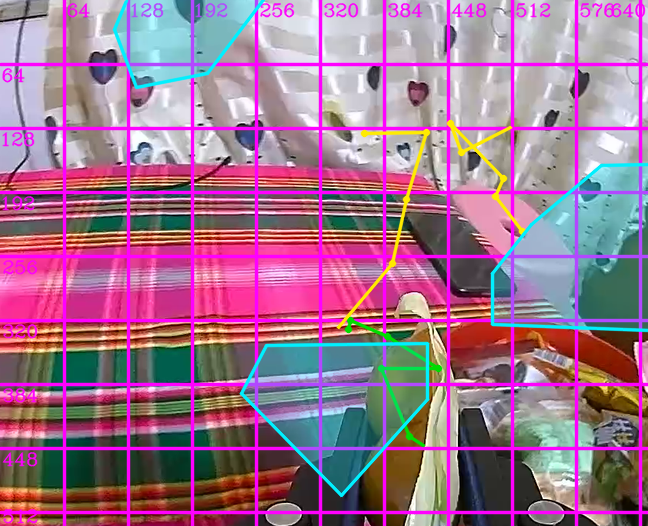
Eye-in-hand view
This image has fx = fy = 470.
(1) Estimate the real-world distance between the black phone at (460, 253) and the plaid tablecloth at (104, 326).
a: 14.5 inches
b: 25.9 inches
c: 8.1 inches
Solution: a
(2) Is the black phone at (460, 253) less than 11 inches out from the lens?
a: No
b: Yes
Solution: a
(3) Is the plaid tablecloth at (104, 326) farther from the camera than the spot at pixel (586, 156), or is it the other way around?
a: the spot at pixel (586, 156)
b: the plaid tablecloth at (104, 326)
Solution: a
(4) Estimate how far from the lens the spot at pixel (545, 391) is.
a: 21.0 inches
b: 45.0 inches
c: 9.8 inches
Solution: c
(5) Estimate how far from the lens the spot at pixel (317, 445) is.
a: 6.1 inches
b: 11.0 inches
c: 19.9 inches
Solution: b
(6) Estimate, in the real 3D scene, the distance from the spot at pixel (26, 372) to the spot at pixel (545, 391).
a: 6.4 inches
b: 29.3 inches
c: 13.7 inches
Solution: c
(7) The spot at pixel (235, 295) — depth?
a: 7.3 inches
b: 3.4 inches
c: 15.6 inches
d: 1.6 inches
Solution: c
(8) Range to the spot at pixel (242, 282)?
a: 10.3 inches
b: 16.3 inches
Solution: b
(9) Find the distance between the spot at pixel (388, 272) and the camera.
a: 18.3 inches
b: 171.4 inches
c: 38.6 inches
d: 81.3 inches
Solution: a
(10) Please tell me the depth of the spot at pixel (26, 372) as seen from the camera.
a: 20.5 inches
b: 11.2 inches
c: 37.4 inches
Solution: b
